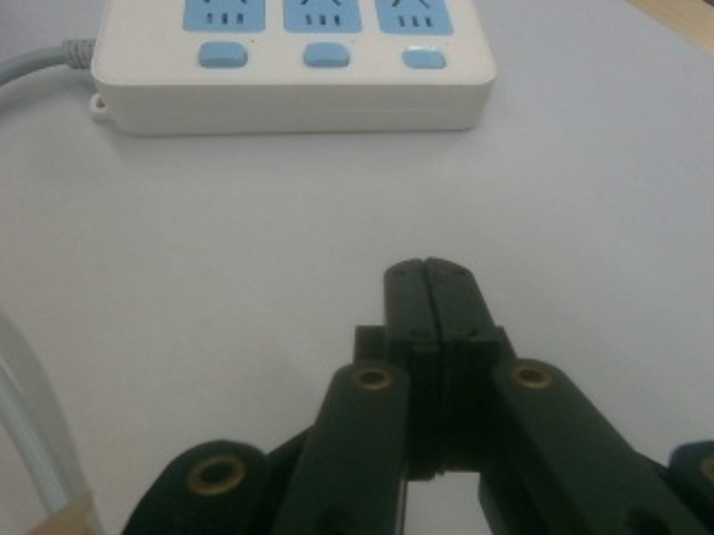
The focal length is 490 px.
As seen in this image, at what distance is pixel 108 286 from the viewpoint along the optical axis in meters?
0.180

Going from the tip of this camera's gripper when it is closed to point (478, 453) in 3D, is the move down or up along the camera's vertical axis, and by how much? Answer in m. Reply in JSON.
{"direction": "down", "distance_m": 0.025}

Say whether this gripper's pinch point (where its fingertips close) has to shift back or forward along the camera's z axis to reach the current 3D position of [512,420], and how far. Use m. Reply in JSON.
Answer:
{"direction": "back", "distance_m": 0.048}

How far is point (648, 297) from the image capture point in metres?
0.193

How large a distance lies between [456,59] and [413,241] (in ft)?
0.281

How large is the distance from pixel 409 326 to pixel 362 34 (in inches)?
6.78

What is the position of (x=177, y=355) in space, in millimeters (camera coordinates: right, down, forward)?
(-61, 30, 169)

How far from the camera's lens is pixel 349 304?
18.3 centimetres

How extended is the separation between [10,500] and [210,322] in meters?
0.075

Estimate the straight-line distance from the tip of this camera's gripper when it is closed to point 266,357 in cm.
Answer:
7.9

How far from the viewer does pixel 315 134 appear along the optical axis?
0.222 meters

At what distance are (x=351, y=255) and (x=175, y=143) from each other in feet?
0.306

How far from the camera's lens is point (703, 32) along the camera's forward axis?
1.064 feet

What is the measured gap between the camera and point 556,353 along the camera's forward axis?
0.179 meters

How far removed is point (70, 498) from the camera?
144 mm

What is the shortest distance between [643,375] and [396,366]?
145 mm

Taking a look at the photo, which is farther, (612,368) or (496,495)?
(612,368)

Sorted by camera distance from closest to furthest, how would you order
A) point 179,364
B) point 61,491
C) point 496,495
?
point 496,495, point 61,491, point 179,364

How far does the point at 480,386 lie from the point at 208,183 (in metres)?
0.160

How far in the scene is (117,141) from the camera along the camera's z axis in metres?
0.212

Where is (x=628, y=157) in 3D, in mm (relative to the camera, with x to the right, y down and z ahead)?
(134, -55, 232)

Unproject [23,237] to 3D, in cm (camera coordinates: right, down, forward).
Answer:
(-12.5, -1.1, 18.7)

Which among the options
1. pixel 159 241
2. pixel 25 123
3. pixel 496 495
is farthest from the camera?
pixel 25 123

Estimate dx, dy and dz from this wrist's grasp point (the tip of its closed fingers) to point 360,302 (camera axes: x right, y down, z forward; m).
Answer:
(-0.013, 0.007, 0.072)

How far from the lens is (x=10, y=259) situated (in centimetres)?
18.2

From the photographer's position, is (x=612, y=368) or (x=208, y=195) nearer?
(x=612, y=368)
